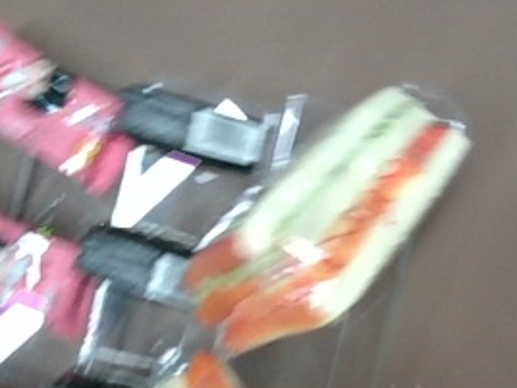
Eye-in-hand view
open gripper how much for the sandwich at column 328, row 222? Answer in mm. 52 millimetres
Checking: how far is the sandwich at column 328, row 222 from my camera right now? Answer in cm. 27.6 centimetres
